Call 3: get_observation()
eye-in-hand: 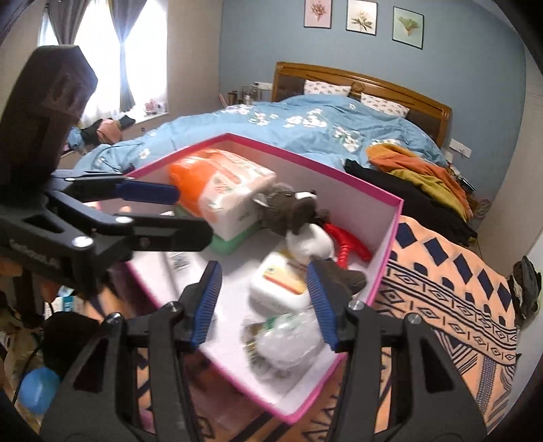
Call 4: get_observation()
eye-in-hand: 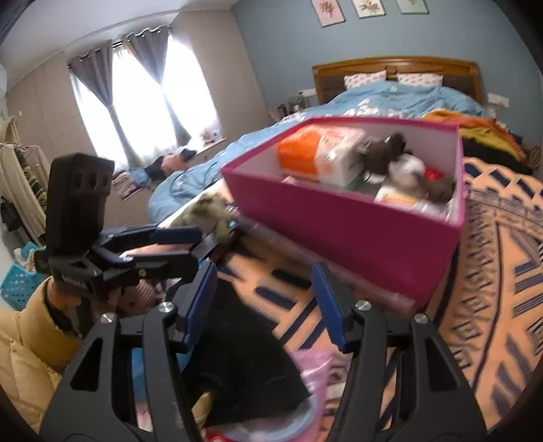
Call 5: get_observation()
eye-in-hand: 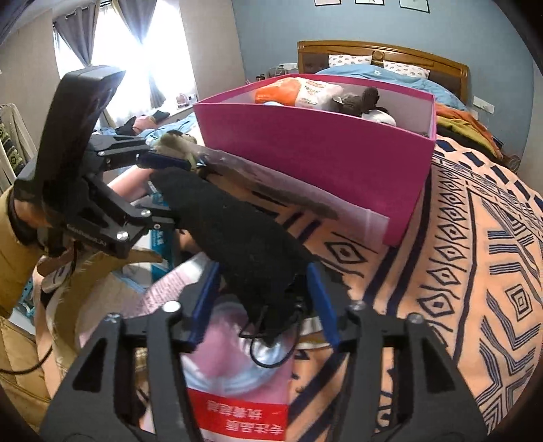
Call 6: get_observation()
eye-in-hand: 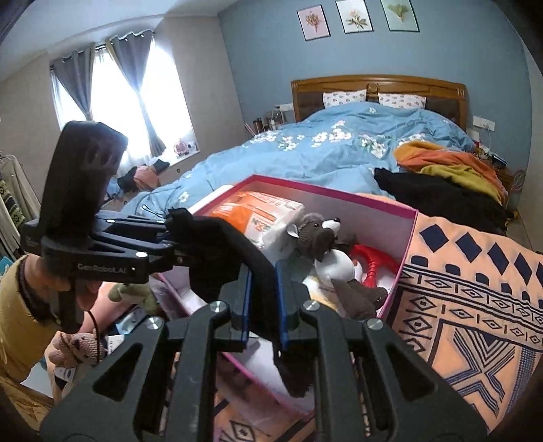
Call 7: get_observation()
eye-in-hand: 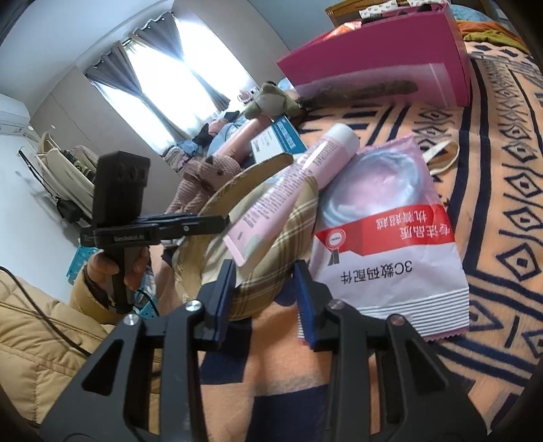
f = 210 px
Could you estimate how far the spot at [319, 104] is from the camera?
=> Around 11.7 inches.
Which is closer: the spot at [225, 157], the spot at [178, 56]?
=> The spot at [225, 157].
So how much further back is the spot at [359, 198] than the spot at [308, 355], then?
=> Around 1.6 inches.
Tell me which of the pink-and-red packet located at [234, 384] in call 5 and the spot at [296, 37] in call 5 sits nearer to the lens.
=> The pink-and-red packet located at [234, 384] in call 5.
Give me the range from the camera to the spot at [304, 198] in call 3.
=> Around 7.9 inches.
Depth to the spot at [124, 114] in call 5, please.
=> Around 70.2 inches.
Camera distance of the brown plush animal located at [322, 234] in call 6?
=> Around 8.5 inches.
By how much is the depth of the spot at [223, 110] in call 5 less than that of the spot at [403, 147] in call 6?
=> 20.2 inches.
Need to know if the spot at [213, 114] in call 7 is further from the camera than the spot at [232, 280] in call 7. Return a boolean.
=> True
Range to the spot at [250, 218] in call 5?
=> Around 5.7 inches.
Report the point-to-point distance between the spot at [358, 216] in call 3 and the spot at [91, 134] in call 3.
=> Around 88.1 inches.
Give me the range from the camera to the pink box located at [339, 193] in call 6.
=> Around 10.8 inches.
